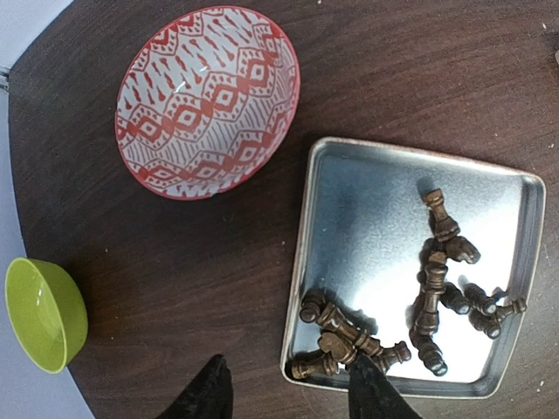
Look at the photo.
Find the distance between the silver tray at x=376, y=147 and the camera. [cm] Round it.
18
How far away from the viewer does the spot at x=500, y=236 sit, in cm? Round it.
17
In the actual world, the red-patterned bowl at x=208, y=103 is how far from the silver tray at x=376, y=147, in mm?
119
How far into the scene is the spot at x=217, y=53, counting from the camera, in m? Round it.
0.18
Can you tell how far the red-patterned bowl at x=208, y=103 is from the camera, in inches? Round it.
8
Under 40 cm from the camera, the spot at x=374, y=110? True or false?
True
